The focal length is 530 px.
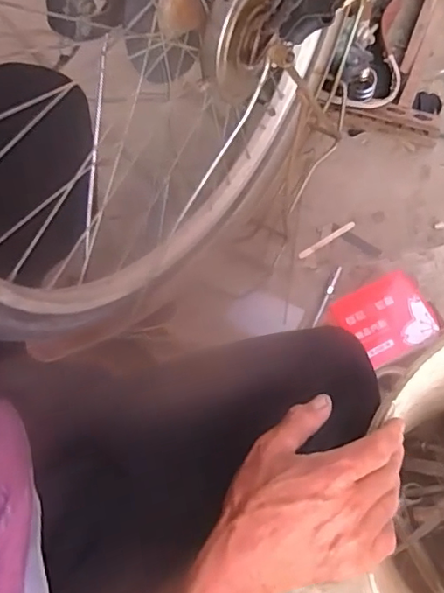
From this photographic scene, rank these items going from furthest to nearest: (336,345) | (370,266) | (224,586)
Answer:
1. (370,266)
2. (336,345)
3. (224,586)

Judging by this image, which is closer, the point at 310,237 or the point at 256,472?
the point at 256,472

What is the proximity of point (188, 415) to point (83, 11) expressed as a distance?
0.365m

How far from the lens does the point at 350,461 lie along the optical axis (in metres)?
0.366

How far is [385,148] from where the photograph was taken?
90.2cm

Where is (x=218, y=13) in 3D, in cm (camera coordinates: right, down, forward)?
(0.0, -20.6, 38.2)

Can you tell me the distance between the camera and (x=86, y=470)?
51.1 centimetres

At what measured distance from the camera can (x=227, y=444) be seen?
52.2 centimetres

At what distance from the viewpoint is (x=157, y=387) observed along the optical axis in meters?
0.548

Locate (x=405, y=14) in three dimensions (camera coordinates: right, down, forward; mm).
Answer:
(372, -571, 988)

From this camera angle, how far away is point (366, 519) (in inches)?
14.47

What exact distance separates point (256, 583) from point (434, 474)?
38.5cm

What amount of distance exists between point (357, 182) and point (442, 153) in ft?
0.543

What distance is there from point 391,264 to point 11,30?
78.6cm

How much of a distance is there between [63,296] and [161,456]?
0.553ft

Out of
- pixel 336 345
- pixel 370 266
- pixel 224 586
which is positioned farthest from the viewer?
pixel 370 266

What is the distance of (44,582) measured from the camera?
433 millimetres

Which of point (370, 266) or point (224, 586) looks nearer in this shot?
point (224, 586)

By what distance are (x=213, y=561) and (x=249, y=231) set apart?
51.1 cm

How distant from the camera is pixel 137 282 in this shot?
1.881ft

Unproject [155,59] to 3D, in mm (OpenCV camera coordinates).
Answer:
(-53, -205, 466)

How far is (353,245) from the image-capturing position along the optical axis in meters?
0.847
